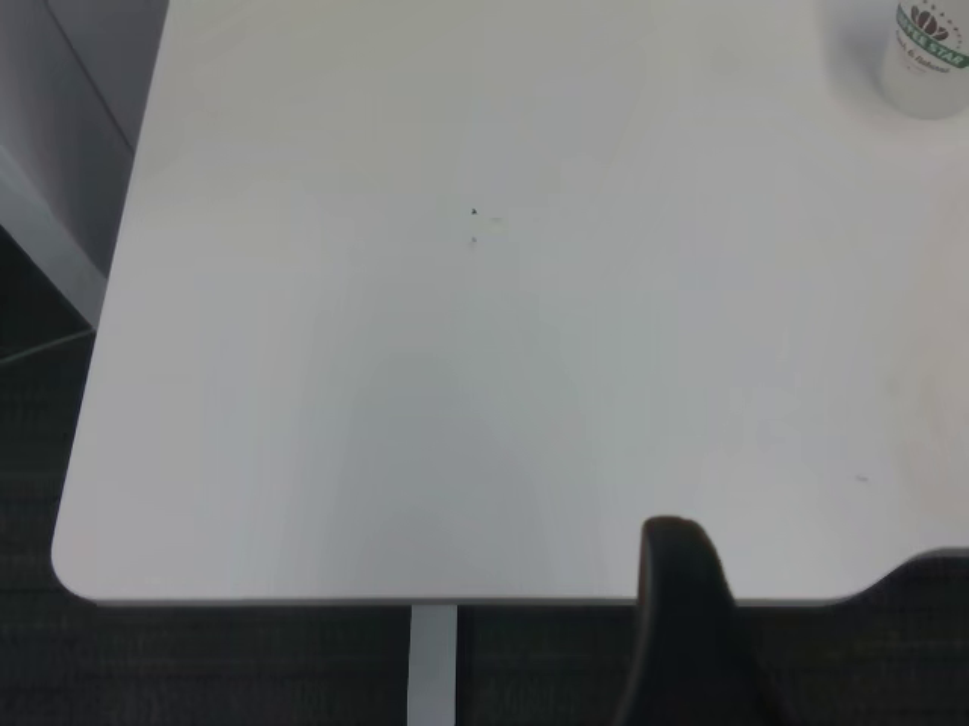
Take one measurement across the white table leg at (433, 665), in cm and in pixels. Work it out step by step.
Real span ~ 6.4 cm
Edges: (410, 664), (457, 666)
Apparent span = sqrt((457 - 410)**2 + (666 - 664)**2) = 47 px
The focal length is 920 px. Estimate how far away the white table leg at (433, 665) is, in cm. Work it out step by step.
Depth = focal length * real span / apparent span = 920 * 6.4 / 47 = 125.3 cm
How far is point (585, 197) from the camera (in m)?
0.583
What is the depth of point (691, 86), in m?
0.616
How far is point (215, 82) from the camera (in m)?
0.639
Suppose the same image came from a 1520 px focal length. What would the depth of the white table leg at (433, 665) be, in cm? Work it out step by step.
Depth = focal length * real span / apparent span = 1520 * 6.4 / 47 = 207.0 cm
